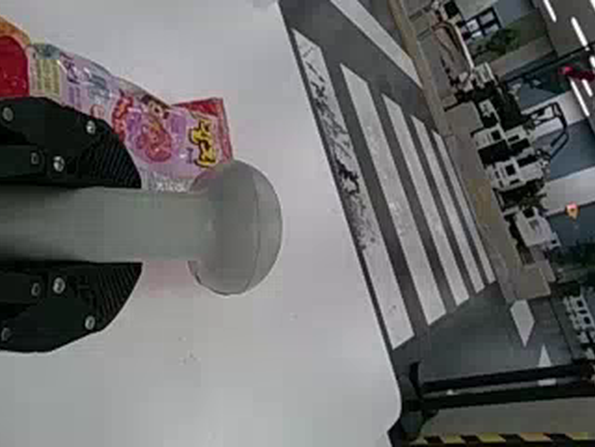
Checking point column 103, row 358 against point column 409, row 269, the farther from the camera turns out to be point column 409, row 269.
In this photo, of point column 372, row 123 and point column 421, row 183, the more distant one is point column 421, row 183.
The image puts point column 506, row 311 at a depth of 572 cm.
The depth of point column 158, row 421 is 30 cm.
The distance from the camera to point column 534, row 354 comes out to 639 cm.
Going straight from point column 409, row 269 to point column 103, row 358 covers 303 cm.
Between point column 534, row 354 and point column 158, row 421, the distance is 736 cm.
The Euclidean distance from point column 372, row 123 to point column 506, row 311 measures 368 cm.
